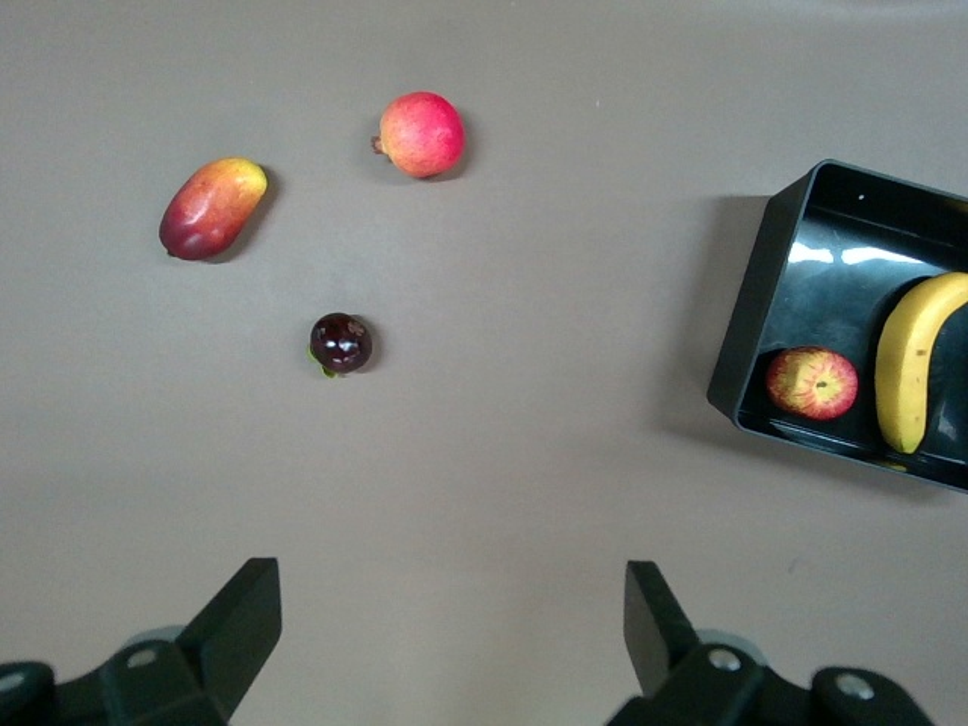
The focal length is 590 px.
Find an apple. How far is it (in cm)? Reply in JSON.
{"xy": [812, 384], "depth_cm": 54.2}
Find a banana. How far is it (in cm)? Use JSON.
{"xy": [912, 362], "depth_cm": 56.4}
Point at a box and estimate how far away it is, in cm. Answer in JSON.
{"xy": [750, 325], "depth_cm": 53.6}
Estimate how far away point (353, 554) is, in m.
0.643
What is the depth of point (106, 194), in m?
0.608
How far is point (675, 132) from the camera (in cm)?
58.5
